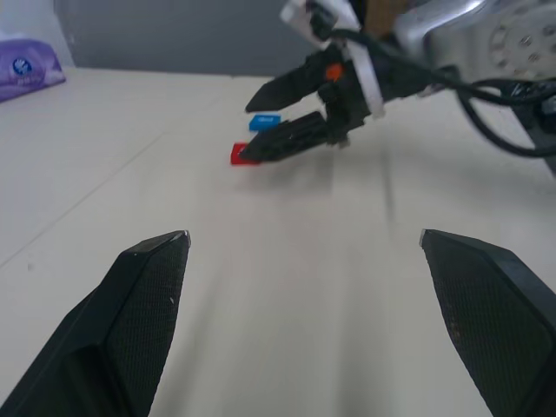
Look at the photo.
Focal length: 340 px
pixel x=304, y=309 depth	21cm
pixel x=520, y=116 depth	40cm
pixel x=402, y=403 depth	16cm
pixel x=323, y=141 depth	28cm
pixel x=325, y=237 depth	26cm
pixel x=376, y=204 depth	29cm
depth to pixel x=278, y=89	31cm
